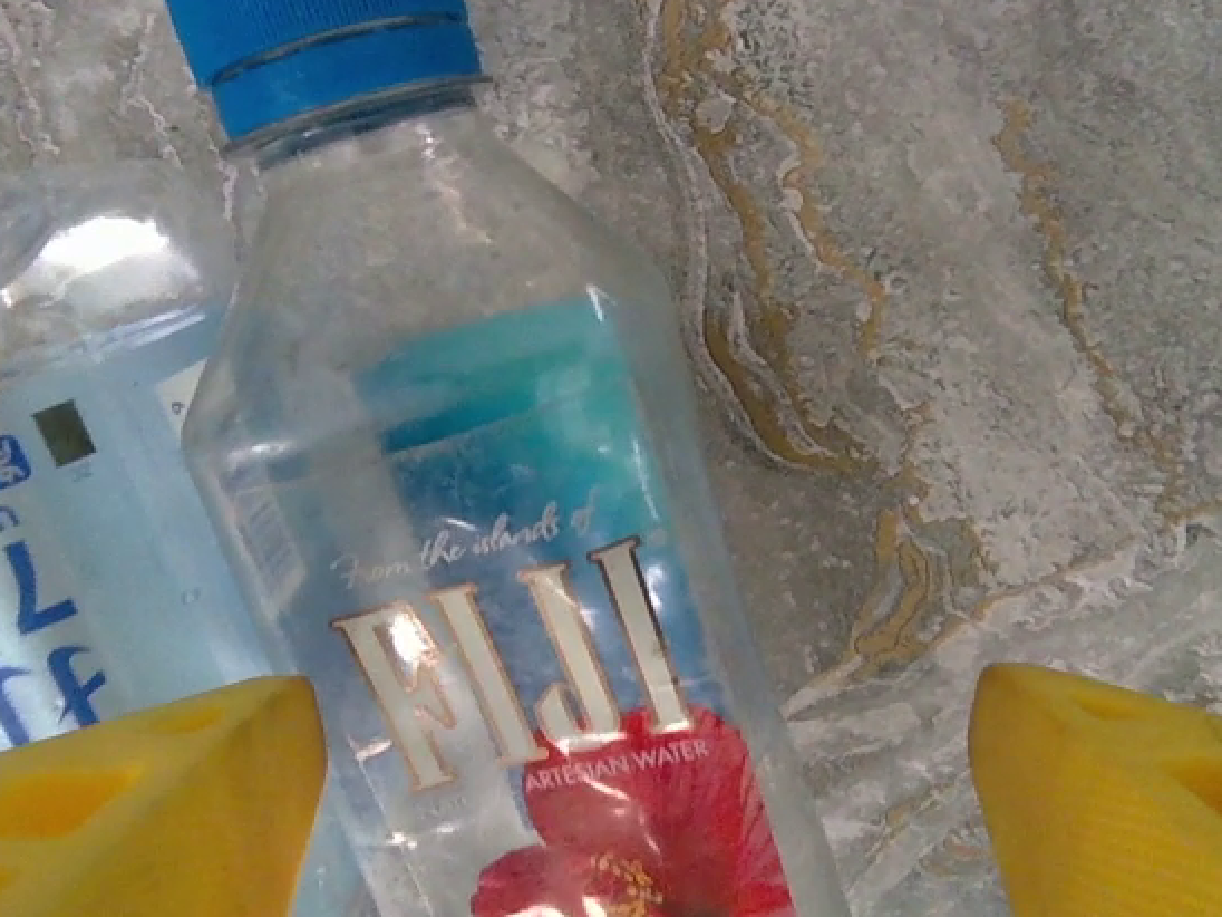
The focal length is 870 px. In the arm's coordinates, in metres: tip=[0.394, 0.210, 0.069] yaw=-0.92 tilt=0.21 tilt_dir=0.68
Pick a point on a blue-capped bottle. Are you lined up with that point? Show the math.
Blue-capped bottle: pixel (502, 583)
Spot straight below the gripper: (648, 712)
Offset right in the image ≈ -0.014 m
Offset up in the image ≈ 0.017 m
Image right, in the arm's axes = (cos(yaw), sin(yaw)) = (cos(-0.92), sin(-0.92)) = (0.606, -0.796)
Image up, in the arm's axes = (-sin(yaw), cos(yaw)) = (0.796, 0.606)
Move = offset right · image right + offset up · image up = -0.014 · (0.606, -0.796) + 0.017 · (0.796, 0.606) = (0.005, 0.021) m
Target = tip + move = (0.394, 0.210) + (0.005, 0.021) = (0.399, 0.231) m
Distance to move = √(0.005² + 0.021²) = 0.022 m
Lined up (within 0.02 m)? 0.022 ≥ 0.02, so no
